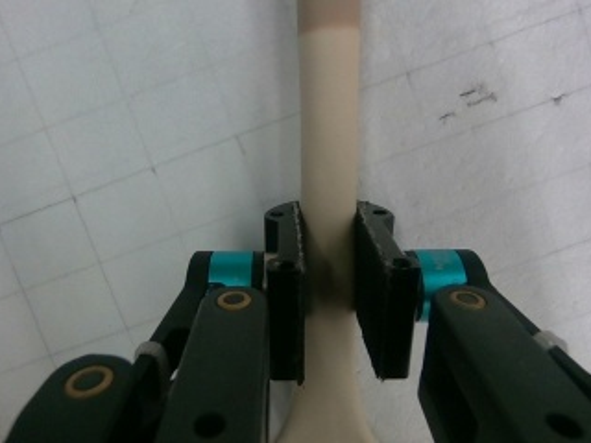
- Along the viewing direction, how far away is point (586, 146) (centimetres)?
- about 10.9 cm
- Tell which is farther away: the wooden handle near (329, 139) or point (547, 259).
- point (547, 259)
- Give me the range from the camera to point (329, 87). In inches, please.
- about 3.2 in
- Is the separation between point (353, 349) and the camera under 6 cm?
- no
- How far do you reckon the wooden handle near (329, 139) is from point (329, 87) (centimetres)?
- about 1.0 cm
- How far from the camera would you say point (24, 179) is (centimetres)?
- about 10.6 cm
